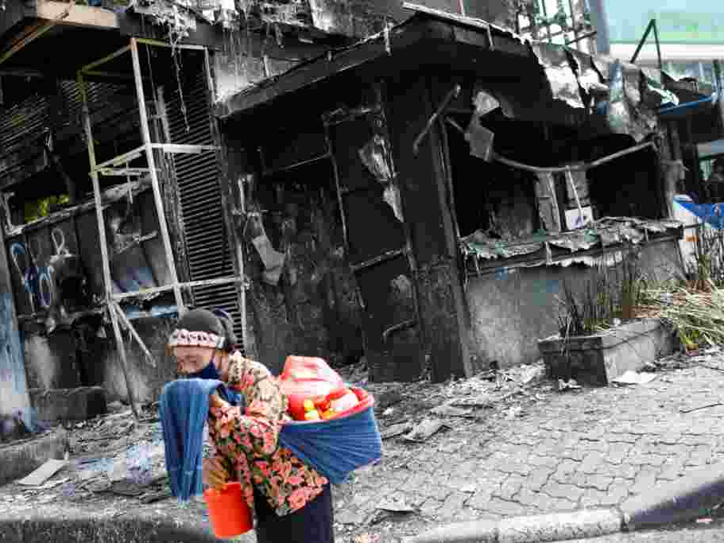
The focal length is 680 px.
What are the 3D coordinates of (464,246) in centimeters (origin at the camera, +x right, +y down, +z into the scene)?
(105, -26, 691)

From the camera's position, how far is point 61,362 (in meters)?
10.4

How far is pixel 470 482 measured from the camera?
4.40 m

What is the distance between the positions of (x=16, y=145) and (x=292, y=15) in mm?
5146

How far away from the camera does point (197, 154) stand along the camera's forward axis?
26.9 ft

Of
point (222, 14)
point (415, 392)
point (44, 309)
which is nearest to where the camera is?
point (415, 392)

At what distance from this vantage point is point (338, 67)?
653 centimetres

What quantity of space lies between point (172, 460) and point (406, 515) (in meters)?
2.00

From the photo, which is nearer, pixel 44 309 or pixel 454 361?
pixel 454 361

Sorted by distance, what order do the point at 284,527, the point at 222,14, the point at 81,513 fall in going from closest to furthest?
the point at 284,527, the point at 81,513, the point at 222,14

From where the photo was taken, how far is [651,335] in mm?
6316

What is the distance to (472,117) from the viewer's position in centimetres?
711

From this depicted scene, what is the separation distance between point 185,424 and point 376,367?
5004 mm

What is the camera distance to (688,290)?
7.40 m

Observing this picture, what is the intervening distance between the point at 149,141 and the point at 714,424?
614 centimetres

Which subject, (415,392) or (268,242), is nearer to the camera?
(415,392)

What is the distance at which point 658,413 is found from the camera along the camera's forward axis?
480cm

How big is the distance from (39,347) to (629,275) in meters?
8.81

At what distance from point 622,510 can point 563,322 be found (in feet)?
9.03

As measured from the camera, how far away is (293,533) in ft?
8.74

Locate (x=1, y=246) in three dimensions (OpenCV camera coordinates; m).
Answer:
(-3.48, -0.25, 6.57)

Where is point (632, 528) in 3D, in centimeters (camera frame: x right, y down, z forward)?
(141, 134, 353)

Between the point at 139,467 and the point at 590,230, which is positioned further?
the point at 590,230
